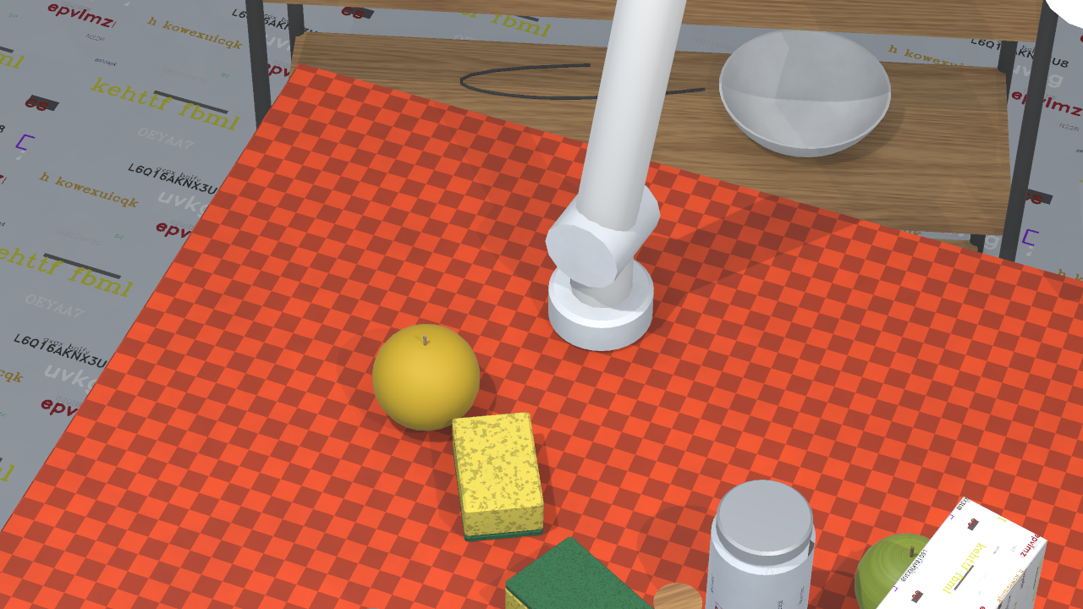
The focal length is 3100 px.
If I'm looking through this camera, how far away is the sponge at (497, 476), in m? Just the number.
2.29
Depth check: which is nearer the camera, point (658, 95) or point (202, 198)?
point (658, 95)
distance camera point (190, 106)
In m, please. Just the number.
3.82
Which of these two is further from the camera: point (163, 152), point (943, 250)?
point (163, 152)
what is distance of the jar at (761, 548) to the camera
In m, please. Just the number.
2.12
distance camera point (818, 589)
In m, please. Just the number.
2.27
